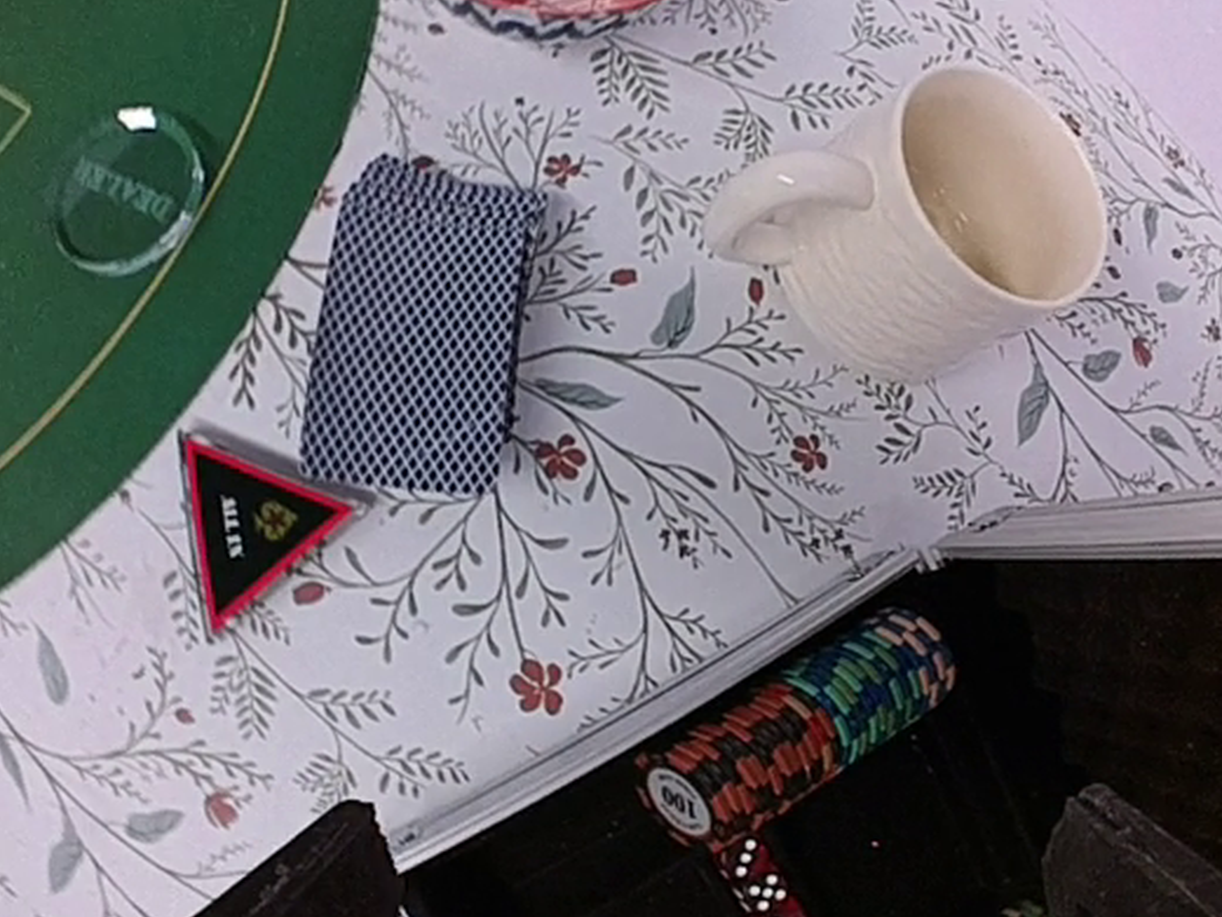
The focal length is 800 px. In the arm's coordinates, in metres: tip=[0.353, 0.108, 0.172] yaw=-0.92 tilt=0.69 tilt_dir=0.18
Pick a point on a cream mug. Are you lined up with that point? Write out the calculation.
Cream mug: at (925, 235)
Spot straight below the gripper: (540, 687)
Error right in the image ~ 0.099 m
Error up in the image ~ 0.131 m
Image right, in the arm's axes = (cos(yaw), sin(yaw)) = (cos(-0.92), sin(-0.92)) = (0.606, -0.796)
Image up, in the arm's axes = (-sin(yaw), cos(yaw)) = (0.796, 0.606)
Move = error right * image right + error up * image up = 0.099 * (0.606, -0.796) + 0.131 * (0.796, 0.606) = (0.164, 0.001) m
Goal = tip + move = (0.353, 0.108) + (0.164, 0.001) = (0.517, 0.109) m
Distance to move = sqrt(0.164**2 + 0.001**2) = 0.164 m
Lined up (within 0.02 m)? 0.164 >= 0.02, so no
